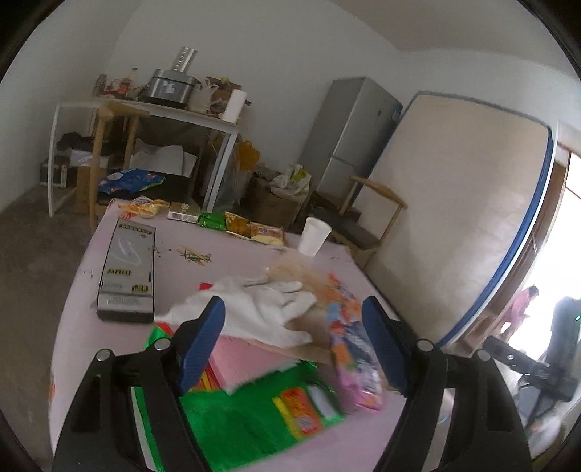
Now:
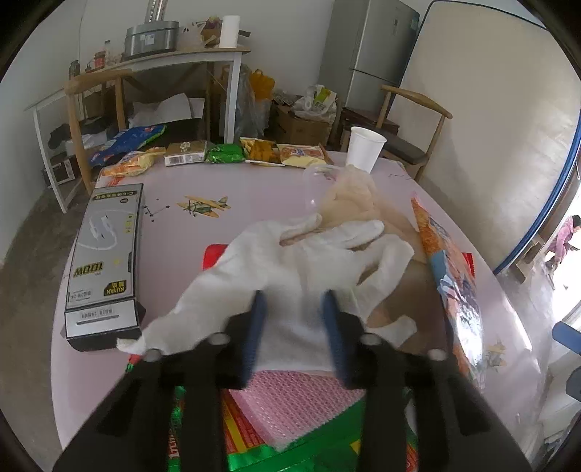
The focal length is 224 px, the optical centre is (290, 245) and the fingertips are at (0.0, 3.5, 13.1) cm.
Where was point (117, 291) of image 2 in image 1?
[142, 290]
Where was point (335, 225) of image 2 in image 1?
[275, 282]
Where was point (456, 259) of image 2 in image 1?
[354, 310]
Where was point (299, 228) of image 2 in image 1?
[255, 281]
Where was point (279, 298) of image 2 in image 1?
[240, 307]
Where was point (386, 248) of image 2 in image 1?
[300, 295]
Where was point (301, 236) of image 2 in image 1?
[256, 285]
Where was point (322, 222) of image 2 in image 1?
[268, 280]
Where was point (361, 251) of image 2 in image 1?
[287, 293]
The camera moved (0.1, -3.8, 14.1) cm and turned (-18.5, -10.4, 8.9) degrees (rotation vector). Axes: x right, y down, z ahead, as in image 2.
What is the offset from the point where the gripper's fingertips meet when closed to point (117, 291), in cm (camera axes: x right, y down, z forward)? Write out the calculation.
Match in image 1: (142, 290)
Lens distortion: too large to triangulate
Depth by eye ≈ 14.2 cm
Right of the camera ≈ -14.4 cm
Down from the camera ≈ 3.8 cm
Offset = (right, down, depth) − fingertips = (-14.4, 3.8, 14.2) − (0.0, 3.5, 13.1) = (-14.4, 0.3, 1.1) cm
Between the fingers? no
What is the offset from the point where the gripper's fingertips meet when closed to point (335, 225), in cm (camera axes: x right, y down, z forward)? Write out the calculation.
Match in image 1: (275, 282)
Lens distortion: small
With the camera's turn undone = (275, 282) rotated by (18.5, 10.4, -8.9) degrees = (316, 208)
Parallax in x = 316 − 335 = -19 px
Pixels from centre = 316 − 290 = 26 px
Depth = (focal length × move right − pixels from centre × move ahead) / parallax = (224 × 0.1 − 26 × 14.1) / (-19) = (22.4 − 366.6) / (-19) = -344.2 / (-19) = 18.1 cm
Right of the camera = (x − centre x) × depth / focal length = (335 − 290) × 18.1 / 224 = 3.6 cm
Down from the camera = (y − centre y) × depth / focal length = (225 − 245) × 18.1 / 224 = -1.6 cm
Offset = (right, down, depth) − fingertips = (3.6, -1.6, 18.1) − (0.0, 3.5, 13.1) = (3.6, -5.1, 5.0) cm
Between the fingers? no
